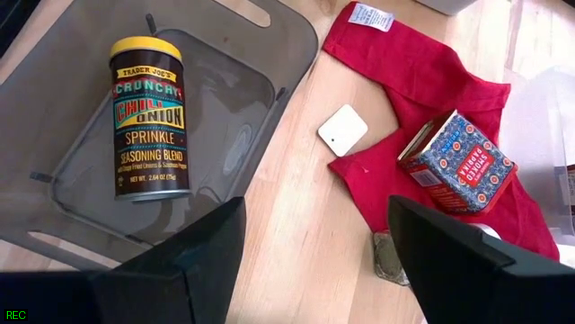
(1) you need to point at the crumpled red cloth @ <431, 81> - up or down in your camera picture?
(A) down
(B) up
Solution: B
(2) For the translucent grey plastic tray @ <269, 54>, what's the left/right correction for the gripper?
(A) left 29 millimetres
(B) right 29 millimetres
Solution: A
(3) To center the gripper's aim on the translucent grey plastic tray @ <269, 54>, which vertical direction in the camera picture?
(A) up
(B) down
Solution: A
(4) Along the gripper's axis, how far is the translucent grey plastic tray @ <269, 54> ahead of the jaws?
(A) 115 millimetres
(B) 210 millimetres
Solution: B
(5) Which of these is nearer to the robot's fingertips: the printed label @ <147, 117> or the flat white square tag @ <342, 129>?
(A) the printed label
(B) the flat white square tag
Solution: A
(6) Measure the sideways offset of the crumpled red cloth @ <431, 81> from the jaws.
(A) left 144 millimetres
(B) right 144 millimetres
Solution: B
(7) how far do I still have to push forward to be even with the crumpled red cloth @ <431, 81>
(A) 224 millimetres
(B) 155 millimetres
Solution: A
